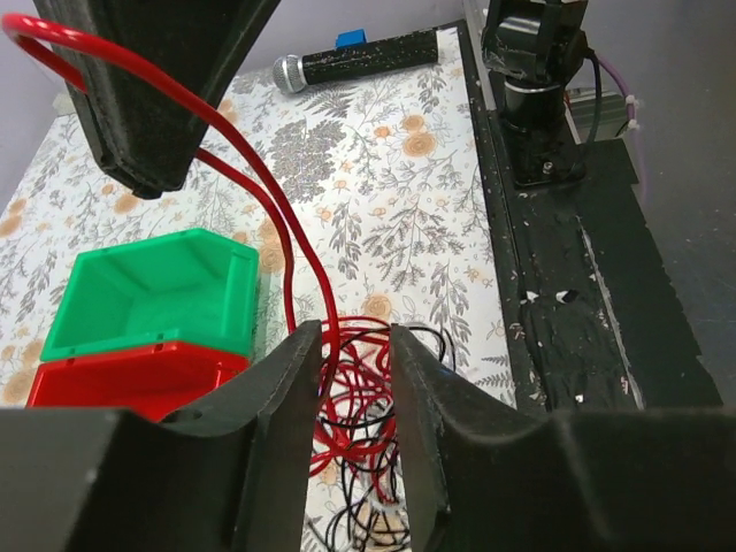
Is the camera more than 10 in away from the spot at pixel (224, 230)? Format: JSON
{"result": true}
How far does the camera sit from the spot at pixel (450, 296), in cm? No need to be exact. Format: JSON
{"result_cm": 42}
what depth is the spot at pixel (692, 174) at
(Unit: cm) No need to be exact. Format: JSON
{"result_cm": 43}
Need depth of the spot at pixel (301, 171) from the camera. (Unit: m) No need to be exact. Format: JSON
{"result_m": 0.56}
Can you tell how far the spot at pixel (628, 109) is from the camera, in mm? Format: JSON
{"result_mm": 486}
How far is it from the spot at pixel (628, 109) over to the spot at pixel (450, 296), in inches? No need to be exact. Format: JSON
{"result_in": 12}
